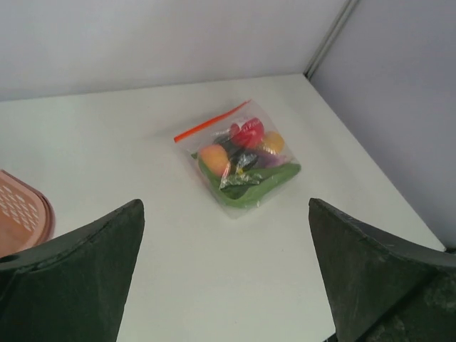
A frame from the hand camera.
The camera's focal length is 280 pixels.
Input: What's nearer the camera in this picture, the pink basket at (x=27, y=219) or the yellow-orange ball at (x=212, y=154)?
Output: The pink basket.
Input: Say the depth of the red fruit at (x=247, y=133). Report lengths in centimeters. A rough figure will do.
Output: Around 59cm.
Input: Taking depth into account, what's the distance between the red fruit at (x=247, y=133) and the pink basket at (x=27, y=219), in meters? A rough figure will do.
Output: Around 0.42m.
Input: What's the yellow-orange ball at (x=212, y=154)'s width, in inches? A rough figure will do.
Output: Around 2in.
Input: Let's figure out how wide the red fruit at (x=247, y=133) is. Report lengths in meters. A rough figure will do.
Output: Around 0.08m.
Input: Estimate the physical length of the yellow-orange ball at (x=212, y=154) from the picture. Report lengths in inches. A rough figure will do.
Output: Around 3in.
